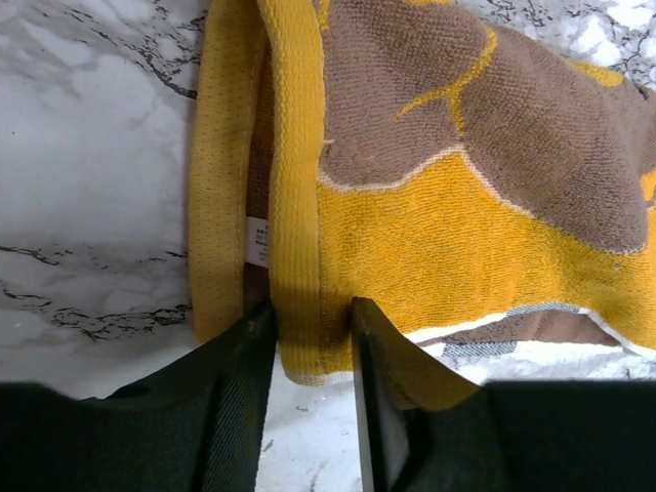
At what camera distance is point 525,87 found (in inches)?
5.50

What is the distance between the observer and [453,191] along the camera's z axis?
158 mm

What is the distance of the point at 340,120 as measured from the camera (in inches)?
5.31

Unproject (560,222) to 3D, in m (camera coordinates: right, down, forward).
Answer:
(0.092, -0.009, 0.174)

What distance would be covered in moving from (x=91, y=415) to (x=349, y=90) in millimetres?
116

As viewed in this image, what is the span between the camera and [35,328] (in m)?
0.123

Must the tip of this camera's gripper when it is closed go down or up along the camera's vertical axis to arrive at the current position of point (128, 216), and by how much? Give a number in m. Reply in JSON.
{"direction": "up", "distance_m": 0.028}

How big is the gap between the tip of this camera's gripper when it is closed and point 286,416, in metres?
0.054

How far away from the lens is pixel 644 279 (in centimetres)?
18.6

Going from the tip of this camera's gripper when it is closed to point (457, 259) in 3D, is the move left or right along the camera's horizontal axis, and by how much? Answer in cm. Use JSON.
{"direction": "right", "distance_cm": 5.5}

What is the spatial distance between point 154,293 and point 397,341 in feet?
0.248

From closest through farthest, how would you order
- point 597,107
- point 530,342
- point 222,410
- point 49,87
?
point 222,410 → point 49,87 → point 597,107 → point 530,342

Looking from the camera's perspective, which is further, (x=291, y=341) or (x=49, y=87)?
(x=291, y=341)

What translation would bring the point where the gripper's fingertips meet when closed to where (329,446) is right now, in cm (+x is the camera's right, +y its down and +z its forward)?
(0.6, 6.6, 4.2)

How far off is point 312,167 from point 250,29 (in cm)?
3.9

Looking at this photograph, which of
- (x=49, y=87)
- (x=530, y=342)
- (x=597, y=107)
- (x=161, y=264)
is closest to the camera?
(x=49, y=87)

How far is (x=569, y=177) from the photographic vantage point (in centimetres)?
16.0

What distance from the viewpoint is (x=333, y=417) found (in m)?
0.185

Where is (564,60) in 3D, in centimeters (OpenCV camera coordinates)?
(8.0, -6.3, 15.0)

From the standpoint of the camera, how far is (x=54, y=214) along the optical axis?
0.115m

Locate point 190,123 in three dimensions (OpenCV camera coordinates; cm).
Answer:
(-3.7, -3.3, 12.1)

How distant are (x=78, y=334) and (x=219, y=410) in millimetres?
83

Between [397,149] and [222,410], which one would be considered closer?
[222,410]

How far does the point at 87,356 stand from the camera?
0.132m

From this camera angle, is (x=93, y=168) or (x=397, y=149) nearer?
(x=93, y=168)

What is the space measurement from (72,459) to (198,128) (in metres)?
0.099
